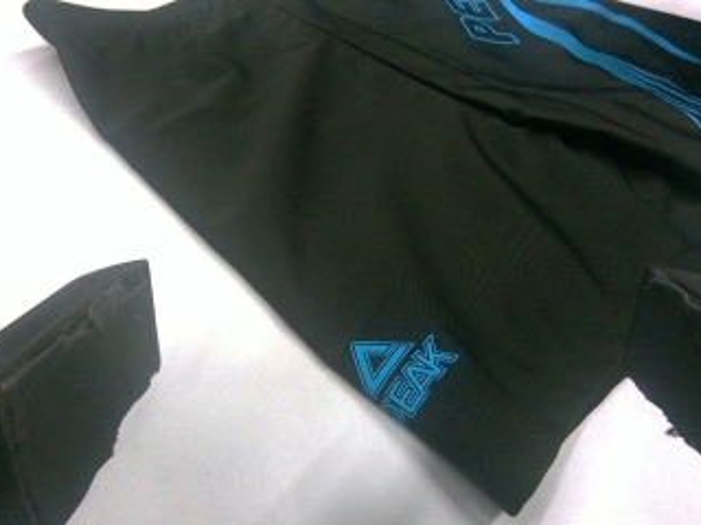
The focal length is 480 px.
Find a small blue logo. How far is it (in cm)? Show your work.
Position in the image: (380, 355)
Opposite edges: (366, 341), (427, 387)
Size in the image = √((427 - 366)² + (387 - 341)²) = 76 px
True size ≈ 2.6 cm
Depth = focal length × true size / size in the image = 480 × 2.6 / 76 = 16.4 cm
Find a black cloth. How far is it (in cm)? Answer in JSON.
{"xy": [441, 178], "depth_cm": 22.3}
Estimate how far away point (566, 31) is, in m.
0.335
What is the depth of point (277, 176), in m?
0.214
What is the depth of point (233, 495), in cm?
13.4
